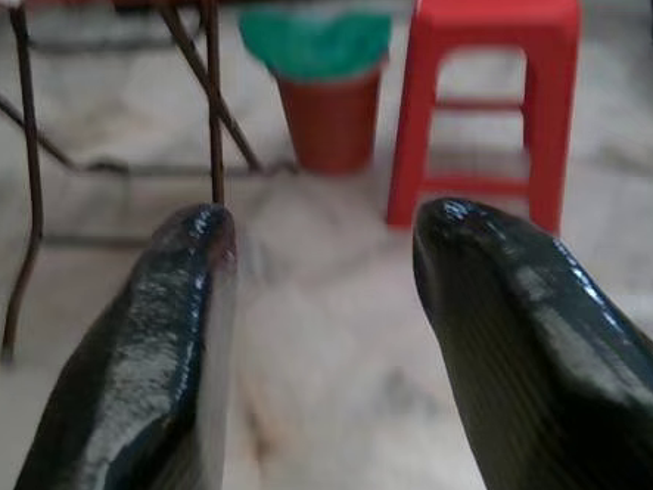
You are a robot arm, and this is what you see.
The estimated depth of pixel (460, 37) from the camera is 1035 mm.
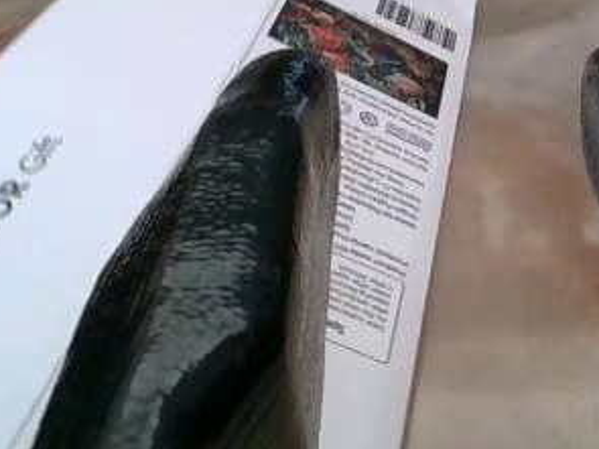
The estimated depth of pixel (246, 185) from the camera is 66 mm.
